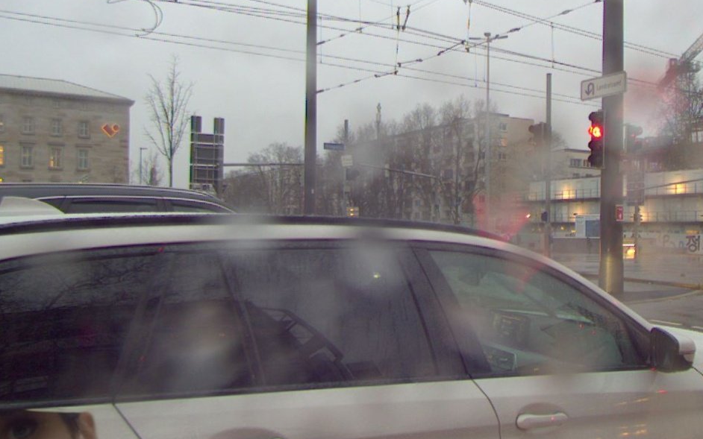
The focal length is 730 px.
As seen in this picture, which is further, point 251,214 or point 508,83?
point 508,83

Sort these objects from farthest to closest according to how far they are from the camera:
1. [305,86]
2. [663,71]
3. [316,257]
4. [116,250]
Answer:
[305,86]
[663,71]
[316,257]
[116,250]

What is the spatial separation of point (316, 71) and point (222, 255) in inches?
852

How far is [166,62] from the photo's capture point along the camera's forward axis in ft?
73.2

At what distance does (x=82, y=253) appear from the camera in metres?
2.00

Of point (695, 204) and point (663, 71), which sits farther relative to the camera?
point (695, 204)

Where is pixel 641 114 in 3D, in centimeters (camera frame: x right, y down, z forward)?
(573, -199, 1424)

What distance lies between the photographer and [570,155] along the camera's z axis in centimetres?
1491

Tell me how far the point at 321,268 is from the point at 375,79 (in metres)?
21.4

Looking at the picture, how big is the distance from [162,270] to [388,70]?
21.7m

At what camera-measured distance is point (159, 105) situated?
21.8m

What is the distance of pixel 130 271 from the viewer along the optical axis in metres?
2.06

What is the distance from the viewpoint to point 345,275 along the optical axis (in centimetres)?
237

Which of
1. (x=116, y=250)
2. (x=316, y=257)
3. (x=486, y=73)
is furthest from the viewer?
(x=486, y=73)

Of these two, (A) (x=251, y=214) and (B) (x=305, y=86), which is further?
(B) (x=305, y=86)

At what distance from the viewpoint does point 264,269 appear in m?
2.18

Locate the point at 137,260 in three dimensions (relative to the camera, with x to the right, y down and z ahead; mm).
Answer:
(-582, 108, 2035)

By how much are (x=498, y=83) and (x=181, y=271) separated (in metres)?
13.7

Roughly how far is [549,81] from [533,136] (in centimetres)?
112

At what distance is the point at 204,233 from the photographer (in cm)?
211

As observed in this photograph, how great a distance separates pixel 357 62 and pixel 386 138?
2.46 m

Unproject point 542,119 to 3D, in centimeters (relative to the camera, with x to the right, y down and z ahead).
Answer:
(424, -212, 1609)

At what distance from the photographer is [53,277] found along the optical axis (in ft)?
6.46
